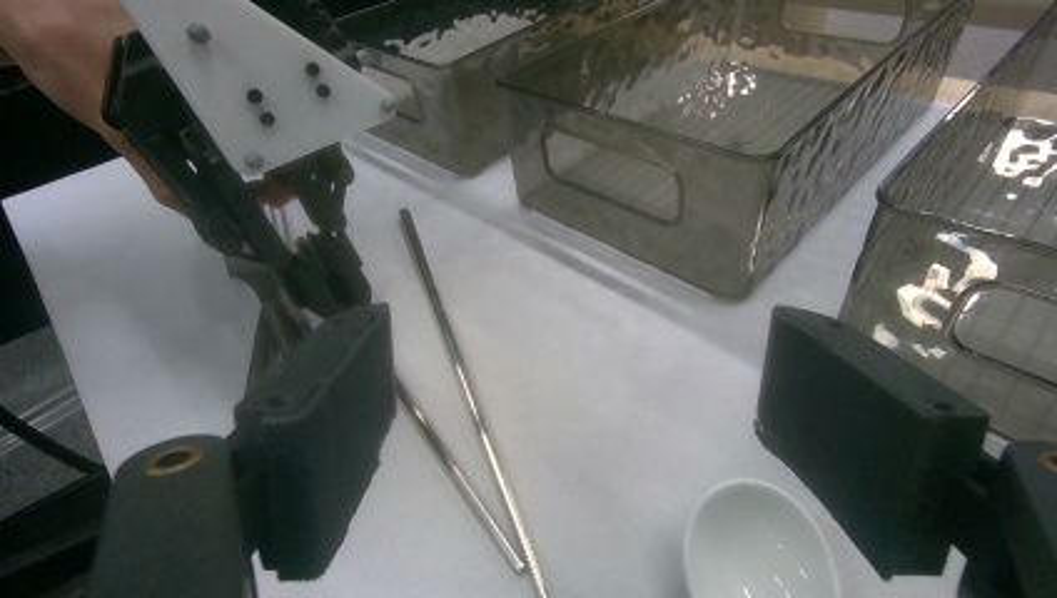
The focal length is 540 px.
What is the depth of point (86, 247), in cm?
35.6
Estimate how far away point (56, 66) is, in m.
0.199
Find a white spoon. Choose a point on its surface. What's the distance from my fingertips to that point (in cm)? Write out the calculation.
Where the fingertips would meet: pixel (570, 330), depth ≈ 11.2 cm
White spoon: pixel (749, 544), depth ≈ 16.3 cm
Ahead = object depth − fingertip depth = 16.3 − 11.2 = 5.1 cm
Right of the fingertips ≈ 5.8 cm
Down from the fingertips ≈ 6.8 cm
Distance = √(ahead² + right² + down²) = √(5.1² + 5.8² + 6.8²) = 10.3 cm
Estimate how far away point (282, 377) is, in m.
0.071
